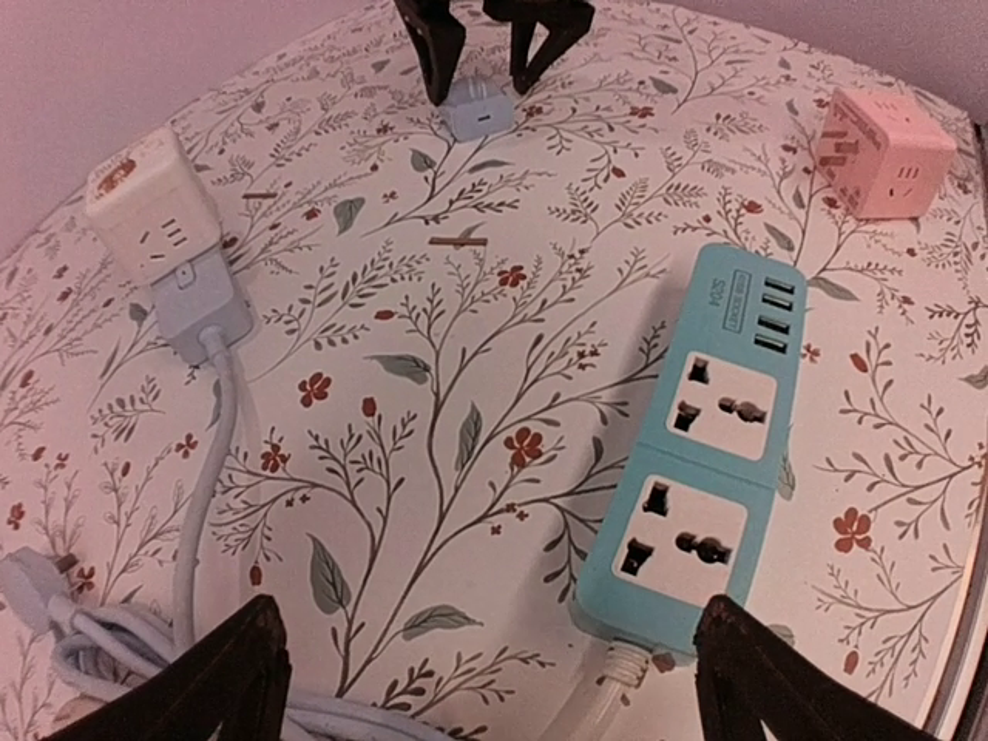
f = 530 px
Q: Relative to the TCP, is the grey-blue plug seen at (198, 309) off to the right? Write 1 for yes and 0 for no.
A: 0
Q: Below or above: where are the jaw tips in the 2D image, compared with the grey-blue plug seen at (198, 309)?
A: Below.
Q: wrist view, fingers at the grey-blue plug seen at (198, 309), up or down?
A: Up.
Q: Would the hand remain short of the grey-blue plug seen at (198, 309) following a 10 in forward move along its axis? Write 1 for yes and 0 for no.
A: 0
